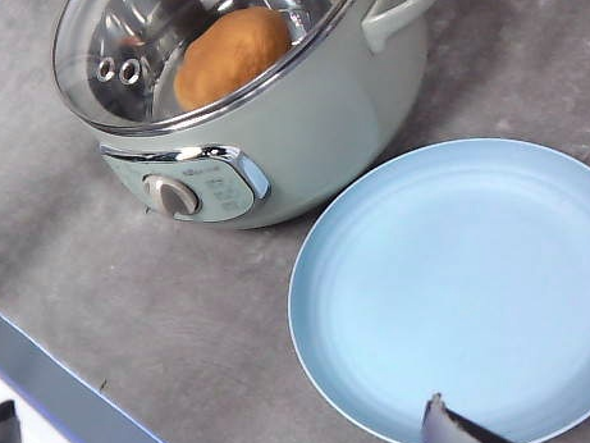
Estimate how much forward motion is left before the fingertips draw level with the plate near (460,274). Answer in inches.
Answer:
Roughly 8.9 in
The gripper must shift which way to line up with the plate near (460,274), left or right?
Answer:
Right
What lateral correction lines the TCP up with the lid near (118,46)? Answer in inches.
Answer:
3.2 in to the left
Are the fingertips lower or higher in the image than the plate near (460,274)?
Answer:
Lower
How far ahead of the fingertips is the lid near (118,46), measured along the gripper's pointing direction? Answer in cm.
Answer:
Roughly 37.1 cm
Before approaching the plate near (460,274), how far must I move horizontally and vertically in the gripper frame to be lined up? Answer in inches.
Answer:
5.8 in to the right / 1.6 in down
